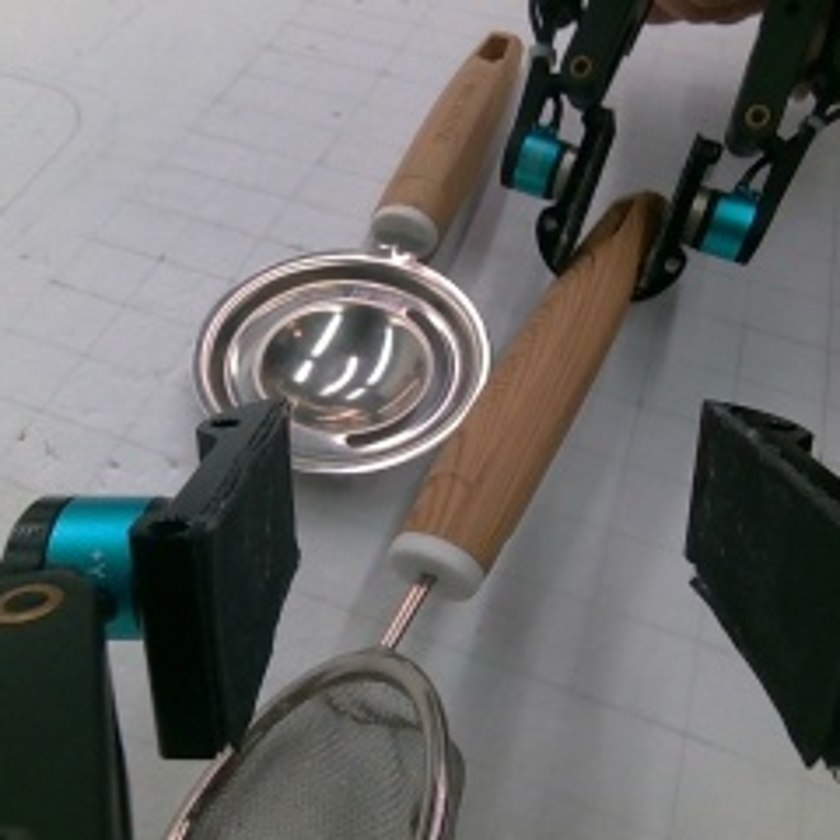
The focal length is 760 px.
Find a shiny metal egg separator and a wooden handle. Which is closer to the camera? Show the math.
Shiny metal egg separator: at (344, 358), depth: about 19.1 cm
Wooden handle: at (533, 404), depth: about 15.3 cm
Compare the depths: 15.3 < 19.1
Answer: wooden handle
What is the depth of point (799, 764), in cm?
15.1
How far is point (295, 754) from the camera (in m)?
0.134
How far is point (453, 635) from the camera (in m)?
0.163
